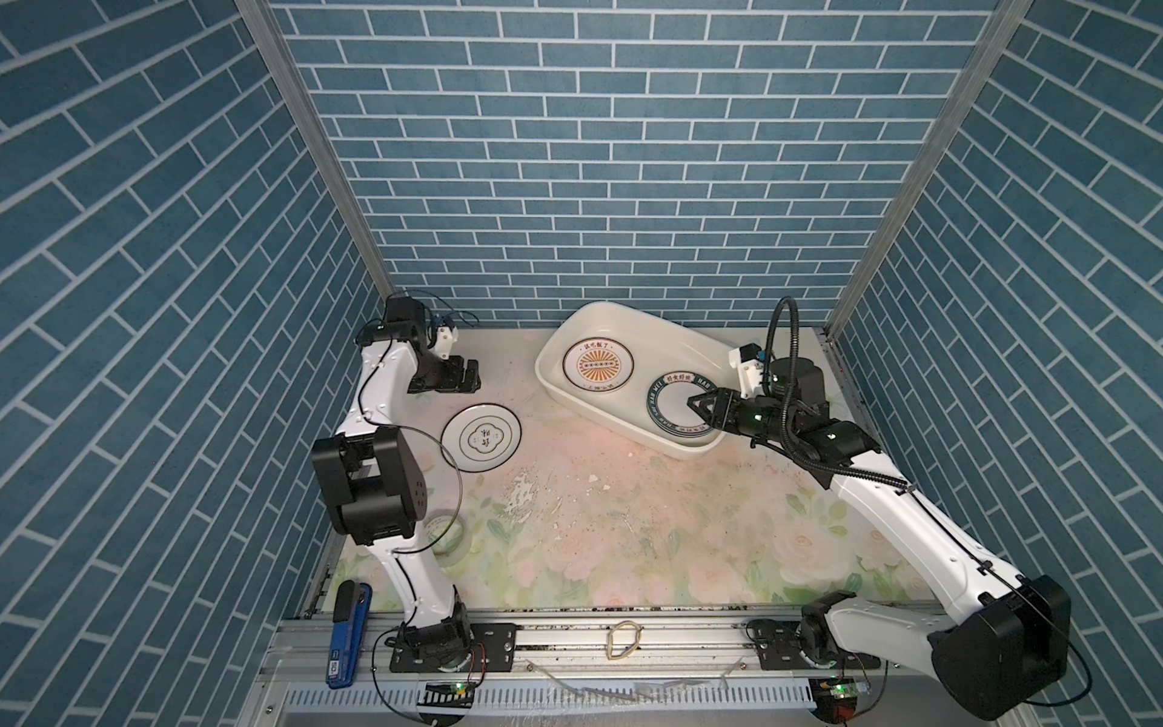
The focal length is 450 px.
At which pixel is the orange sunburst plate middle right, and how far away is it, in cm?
(594, 365), 113.7 cm
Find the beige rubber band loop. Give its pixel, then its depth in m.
(610, 654), 0.738 m
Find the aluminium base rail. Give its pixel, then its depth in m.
(295, 652), 0.758 m
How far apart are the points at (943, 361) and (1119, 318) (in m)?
0.29
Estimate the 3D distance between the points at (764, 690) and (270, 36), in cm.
132.9
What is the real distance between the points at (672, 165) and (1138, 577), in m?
0.94
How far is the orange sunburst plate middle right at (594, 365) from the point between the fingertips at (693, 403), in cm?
40.4
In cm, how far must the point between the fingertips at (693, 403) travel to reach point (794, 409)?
21.9
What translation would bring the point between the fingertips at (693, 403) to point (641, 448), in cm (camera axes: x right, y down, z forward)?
-7.5, 11.6, 21.4
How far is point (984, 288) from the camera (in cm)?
78.6
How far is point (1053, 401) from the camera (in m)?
0.66
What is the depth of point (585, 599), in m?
0.81
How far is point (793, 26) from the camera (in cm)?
73.5
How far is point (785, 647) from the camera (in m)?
0.75
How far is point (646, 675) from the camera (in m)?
0.73
